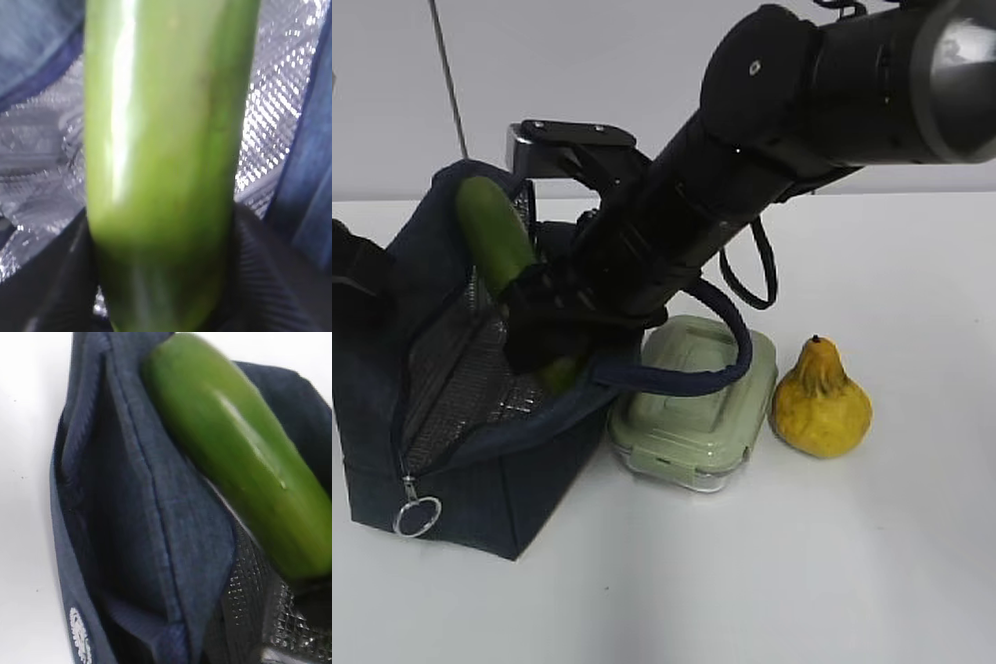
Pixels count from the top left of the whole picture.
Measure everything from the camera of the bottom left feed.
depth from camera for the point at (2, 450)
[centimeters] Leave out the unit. 17.0
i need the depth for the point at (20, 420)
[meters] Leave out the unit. 0.173
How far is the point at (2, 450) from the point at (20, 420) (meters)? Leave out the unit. 0.018
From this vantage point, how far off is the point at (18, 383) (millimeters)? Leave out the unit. 175
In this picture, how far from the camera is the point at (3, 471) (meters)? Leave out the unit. 0.169
